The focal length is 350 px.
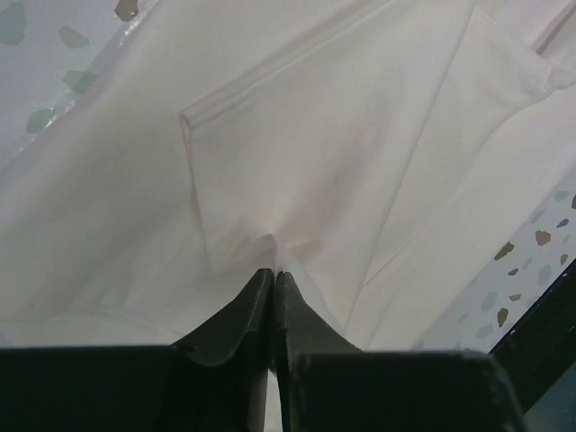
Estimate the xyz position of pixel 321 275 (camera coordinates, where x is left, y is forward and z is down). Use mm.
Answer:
(-17, 211, 34)

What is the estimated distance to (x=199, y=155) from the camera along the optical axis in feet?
0.547

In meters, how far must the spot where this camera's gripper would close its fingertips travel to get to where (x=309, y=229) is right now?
0.057

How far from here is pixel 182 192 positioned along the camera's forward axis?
0.171 m

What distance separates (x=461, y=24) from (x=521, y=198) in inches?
5.19

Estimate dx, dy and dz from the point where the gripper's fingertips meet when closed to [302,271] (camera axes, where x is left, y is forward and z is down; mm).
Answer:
(-13, 56, 6)

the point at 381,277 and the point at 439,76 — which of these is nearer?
the point at 439,76

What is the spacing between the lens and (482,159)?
0.227 meters

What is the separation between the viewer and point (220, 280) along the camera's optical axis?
0.631 feet

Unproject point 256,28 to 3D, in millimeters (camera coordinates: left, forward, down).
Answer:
(17, 156, -85)

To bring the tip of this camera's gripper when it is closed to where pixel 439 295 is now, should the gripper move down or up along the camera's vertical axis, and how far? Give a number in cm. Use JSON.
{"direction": "down", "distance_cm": 3.2}

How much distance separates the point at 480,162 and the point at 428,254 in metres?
0.069

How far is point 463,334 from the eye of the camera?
0.289 meters

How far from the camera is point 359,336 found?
0.238 meters

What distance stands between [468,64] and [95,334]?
0.249 metres

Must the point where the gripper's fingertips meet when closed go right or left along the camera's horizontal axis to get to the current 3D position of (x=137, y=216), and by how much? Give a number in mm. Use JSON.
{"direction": "left", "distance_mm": 67}

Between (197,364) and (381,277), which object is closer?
(197,364)

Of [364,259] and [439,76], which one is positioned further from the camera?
[364,259]

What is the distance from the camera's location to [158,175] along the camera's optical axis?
0.164 metres

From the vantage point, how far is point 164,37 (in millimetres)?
146

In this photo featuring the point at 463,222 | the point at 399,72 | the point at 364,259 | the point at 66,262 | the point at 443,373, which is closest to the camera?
the point at 443,373

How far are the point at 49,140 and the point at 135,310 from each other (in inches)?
3.58

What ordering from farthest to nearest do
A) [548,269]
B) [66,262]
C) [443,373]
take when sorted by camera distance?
[548,269] > [66,262] > [443,373]

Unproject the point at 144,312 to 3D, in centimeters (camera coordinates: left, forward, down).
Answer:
(7.9, 18.5, 5.0)

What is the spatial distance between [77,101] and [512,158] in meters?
0.254

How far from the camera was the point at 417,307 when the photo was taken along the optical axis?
0.251 meters

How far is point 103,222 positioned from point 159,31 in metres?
0.088
